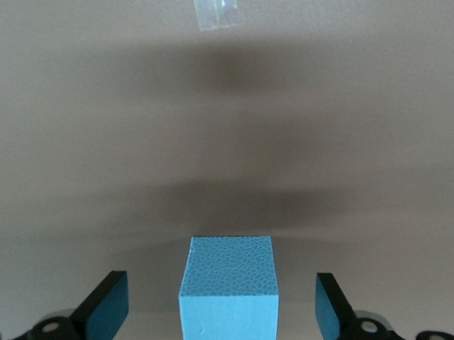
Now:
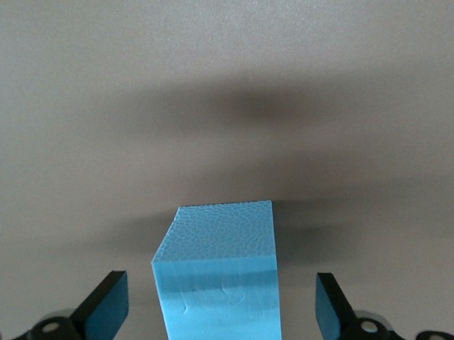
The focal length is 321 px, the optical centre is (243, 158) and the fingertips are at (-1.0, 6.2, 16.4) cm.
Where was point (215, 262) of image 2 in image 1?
[230, 299]
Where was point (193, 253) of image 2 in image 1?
[212, 289]
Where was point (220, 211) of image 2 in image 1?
[228, 244]
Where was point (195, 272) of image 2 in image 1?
[214, 305]
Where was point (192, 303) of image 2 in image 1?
[208, 326]
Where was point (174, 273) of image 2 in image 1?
[196, 306]
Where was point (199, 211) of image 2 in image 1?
[211, 243]
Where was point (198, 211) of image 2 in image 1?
[210, 243]
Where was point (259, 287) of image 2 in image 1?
[263, 317]
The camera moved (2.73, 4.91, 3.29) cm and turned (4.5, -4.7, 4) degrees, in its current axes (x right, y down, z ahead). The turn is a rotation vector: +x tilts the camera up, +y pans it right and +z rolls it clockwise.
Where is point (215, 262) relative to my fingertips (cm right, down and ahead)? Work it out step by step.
Match in image 1: (230, 299)
Lens distortion: small
Without the rotation = (230, 299) rotated by (-4.5, 4.7, -4) degrees = (268, 330)
Disparity in y = 330 - 262 = 68 px
Pixels from centre = 330 - 158 = 172 px
Depth = (focal length × move down - pixels from centre × move ahead) / disparity = (321 × 4.91 - 172 × 3.29) / 68 = (1576.11 - 565.88) / 68 = 1010.23 / 68 = 14.9 cm
Right of the camera = (x - centre x) × depth / focal length = (215 - 243) × 14.9 / 321 = -1.3 cm
Down from the camera = (y - centre y) × depth / focal length = (262 - 158) × 14.9 / 321 = 4.8 cm
Offset = (right, down, depth) - fingertips = (-1.3, 4.8, 14.9) - (-1.0, 6.2, 16.4) = (-0.3, -1.4, -1.5) cm
If I closed now, would that point be between the fingertips? maybe
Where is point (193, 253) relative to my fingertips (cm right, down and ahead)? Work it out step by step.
Match in image 1: (212, 289)
Lens distortion: small
Without the rotation = (212, 289) rotated by (-4.5, 4.7, -4) degrees = (248, 320)
Disparity in y = 320 - 253 = 67 px
Pixels from centre = 320 - 158 = 162 px
Depth = (focal length × move down - pixels from centre × move ahead) / disparity = (321 × 4.91 - 162 × 3.29) / 67 = (1576.11 - 532.98) / 67 = 1043.13 / 67 = 15.6 cm
Right of the camera = (x - centre x) × depth / focal length = (193 - 243) × 15.6 / 321 = -2.4 cm
Down from the camera = (y - centre y) × depth / focal length = (253 - 158) × 15.6 / 321 = 4.6 cm
Offset = (right, down, depth) - fingertips = (-2.4, 4.6, 15.6) - (-1.0, 6.2, 16.4) = (-1.4, -1.6, -0.8) cm
If I closed now, would that point be between the fingertips? maybe
